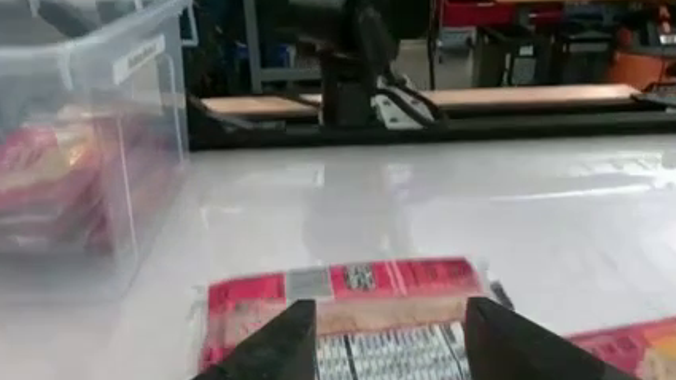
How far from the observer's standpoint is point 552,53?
2632mm

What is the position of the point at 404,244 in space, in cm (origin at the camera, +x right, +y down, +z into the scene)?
(4.5, 3.7, 34.8)

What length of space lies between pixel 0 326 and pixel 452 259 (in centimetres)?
26.3

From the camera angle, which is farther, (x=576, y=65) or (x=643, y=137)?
(x=576, y=65)

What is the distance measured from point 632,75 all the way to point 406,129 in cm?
261.6

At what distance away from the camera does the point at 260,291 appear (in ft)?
0.939

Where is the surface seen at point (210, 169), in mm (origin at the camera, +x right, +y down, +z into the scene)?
(-114, -18, 463)

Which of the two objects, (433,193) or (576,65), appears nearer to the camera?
(433,193)

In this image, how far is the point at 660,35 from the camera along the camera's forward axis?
103.81 inches

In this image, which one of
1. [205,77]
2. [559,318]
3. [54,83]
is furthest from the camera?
[205,77]

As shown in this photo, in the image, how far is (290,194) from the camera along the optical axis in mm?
416

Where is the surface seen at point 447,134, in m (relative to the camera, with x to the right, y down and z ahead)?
(0.106, -0.053, 0.503)

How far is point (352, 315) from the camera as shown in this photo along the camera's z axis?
26.5 cm

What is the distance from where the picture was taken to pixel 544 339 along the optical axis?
8.1 centimetres

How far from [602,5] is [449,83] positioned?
95.0 centimetres

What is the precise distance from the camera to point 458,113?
54.4 cm

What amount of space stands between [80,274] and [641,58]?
2904 mm

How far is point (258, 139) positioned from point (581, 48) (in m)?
2.527

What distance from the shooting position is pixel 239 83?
2.652 metres

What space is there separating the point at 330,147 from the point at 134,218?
220 millimetres

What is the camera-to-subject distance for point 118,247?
303 millimetres

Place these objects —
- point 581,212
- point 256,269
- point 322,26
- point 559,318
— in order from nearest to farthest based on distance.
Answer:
point 559,318, point 256,269, point 581,212, point 322,26

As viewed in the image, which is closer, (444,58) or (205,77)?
(205,77)
